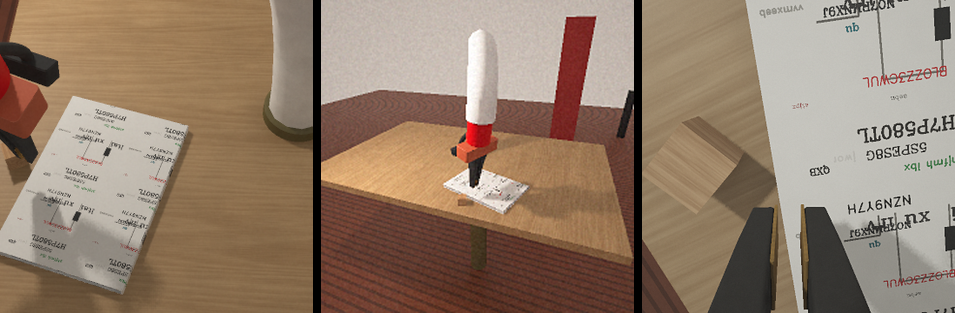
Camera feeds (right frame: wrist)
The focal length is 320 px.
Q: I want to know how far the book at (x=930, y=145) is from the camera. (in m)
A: 0.147
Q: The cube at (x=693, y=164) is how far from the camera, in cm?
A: 12.7
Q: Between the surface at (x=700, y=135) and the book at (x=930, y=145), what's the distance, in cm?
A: 10.1
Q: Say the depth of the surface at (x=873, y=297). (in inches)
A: 6.4
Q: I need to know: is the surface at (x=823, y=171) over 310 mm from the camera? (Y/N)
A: N
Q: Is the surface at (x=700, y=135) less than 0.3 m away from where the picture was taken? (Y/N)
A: Y
